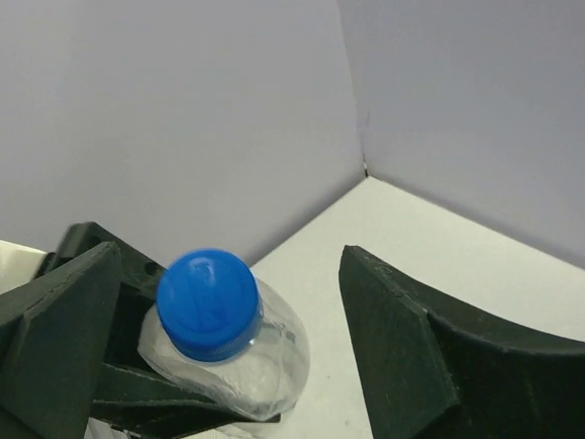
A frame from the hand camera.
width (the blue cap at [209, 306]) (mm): 29
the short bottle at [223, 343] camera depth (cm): 12.3
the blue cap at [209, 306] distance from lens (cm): 12.4
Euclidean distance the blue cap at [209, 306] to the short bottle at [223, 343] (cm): 1.1
